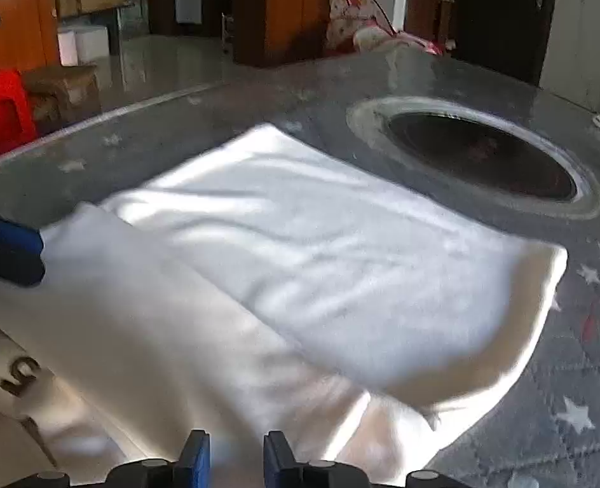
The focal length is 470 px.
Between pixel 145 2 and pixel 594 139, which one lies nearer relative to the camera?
pixel 594 139

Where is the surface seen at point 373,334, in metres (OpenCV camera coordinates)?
(0.038, 0.046, 0.238)

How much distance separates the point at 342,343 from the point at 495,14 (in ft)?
15.312

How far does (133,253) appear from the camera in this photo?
24.5cm

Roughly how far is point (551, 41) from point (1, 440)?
15.450 feet

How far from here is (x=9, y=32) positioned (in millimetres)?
1687

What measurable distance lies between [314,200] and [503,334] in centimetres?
16.4

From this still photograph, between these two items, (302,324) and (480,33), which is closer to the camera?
(302,324)

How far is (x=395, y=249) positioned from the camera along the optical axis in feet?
0.998

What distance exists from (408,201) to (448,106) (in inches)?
14.40

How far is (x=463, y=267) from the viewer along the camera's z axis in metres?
0.298

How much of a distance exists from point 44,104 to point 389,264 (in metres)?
2.036

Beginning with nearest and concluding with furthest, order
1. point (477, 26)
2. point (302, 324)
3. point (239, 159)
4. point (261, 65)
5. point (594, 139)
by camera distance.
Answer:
point (302, 324), point (239, 159), point (594, 139), point (261, 65), point (477, 26)

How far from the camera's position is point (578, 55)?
3.502 meters

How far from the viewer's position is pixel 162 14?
4.364 meters

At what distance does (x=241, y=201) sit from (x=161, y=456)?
0.213m

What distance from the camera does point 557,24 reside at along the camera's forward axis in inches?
138.36

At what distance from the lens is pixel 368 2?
3.526 meters

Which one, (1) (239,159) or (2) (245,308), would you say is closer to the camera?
(2) (245,308)

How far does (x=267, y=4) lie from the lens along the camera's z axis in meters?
3.197

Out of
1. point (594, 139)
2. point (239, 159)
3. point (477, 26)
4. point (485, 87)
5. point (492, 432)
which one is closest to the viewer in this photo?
point (492, 432)

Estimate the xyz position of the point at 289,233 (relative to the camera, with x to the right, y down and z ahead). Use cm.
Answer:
(-0.7, -0.7, 30.5)

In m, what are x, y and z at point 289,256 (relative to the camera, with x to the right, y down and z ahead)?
(-0.006, 0.007, 0.284)
